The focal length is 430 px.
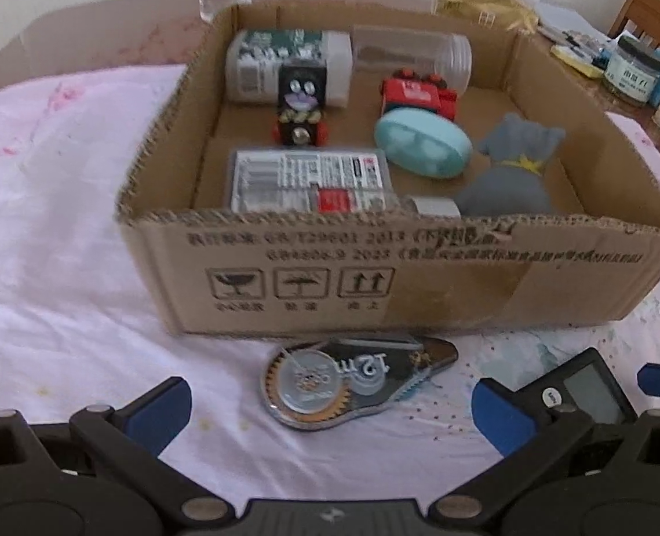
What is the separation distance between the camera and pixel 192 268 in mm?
146

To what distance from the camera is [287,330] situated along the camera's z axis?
183mm

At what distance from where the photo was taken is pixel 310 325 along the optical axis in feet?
0.60

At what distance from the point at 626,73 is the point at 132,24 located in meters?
0.61

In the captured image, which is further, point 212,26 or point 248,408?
point 212,26

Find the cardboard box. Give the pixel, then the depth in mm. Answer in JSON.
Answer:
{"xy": [394, 272], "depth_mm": 155}

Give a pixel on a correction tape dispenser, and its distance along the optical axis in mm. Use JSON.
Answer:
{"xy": [349, 383], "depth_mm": 164}

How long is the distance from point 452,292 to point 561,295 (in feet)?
0.18

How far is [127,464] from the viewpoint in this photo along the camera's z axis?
0.07 meters

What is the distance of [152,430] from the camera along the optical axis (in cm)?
10.6

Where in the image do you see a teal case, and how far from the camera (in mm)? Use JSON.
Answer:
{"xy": [424, 141], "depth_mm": 231}

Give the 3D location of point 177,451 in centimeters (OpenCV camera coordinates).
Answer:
(-6.1, 7.3, 15.5)

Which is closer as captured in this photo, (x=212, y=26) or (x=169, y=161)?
(x=169, y=161)

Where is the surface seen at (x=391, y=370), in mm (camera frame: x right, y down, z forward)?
(25, 42, 171)

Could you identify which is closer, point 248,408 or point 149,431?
point 149,431

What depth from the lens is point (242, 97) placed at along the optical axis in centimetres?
26.7

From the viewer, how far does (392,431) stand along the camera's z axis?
0.17m

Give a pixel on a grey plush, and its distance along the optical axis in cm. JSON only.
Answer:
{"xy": [510, 174], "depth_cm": 19.3}

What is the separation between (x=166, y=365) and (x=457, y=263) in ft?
0.42

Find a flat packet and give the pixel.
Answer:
[308, 179]

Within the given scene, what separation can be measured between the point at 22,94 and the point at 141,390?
328 mm

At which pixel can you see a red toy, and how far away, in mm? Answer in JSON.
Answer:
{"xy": [421, 93], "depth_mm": 261}

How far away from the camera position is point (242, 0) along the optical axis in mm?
408
